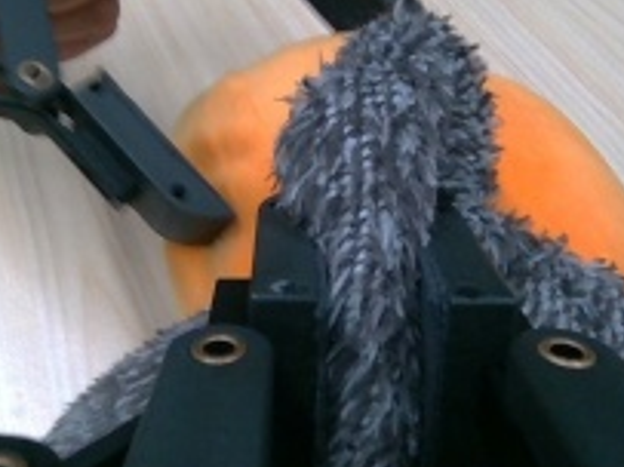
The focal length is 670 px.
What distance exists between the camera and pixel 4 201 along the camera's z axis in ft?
0.85

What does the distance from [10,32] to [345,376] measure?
9.7 centimetres

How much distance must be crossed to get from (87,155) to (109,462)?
0.08 metres

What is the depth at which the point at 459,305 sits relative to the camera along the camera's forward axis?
0.07 meters

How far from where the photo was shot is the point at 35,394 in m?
0.22

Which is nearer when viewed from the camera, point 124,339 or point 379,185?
point 379,185

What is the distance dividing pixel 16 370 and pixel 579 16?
1.052ft

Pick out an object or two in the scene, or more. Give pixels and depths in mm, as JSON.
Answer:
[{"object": "grey furry cloth", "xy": [388, 179], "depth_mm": 88}]

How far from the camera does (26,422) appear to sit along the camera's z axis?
211 mm

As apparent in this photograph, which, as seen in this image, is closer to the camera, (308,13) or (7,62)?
(7,62)

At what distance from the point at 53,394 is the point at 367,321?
0.557ft

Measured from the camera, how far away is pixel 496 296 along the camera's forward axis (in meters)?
0.07

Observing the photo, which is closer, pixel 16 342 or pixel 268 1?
pixel 16 342

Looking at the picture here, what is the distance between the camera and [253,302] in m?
0.07

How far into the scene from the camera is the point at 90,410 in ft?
0.28

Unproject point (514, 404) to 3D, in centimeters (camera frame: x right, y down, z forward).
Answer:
(2.0, 1.7, 6.7)

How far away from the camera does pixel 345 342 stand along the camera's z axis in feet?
0.26

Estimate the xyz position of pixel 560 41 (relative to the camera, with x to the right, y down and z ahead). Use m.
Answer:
(0.128, -0.099, 0.344)
